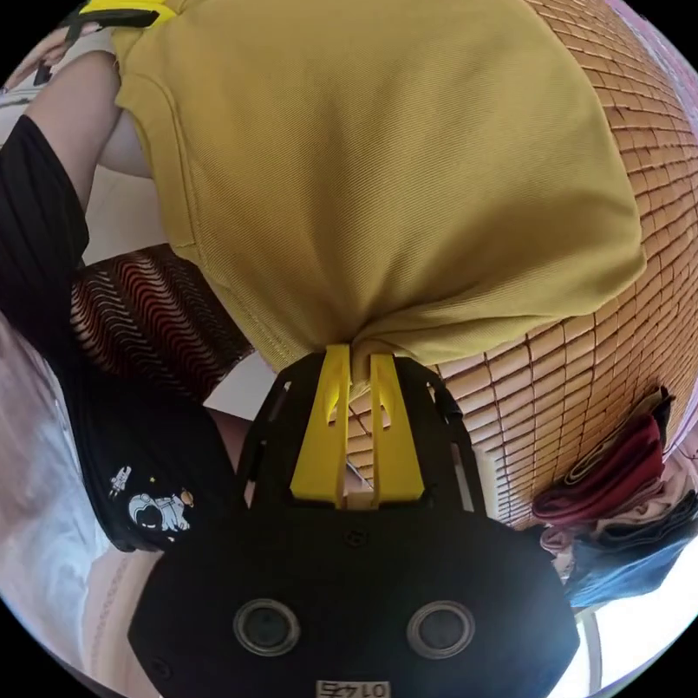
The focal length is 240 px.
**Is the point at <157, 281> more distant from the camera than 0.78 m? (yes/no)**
No

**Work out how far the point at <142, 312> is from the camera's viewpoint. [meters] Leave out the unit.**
0.352

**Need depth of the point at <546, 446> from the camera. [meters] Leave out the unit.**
0.261

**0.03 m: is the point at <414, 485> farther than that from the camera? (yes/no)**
Yes

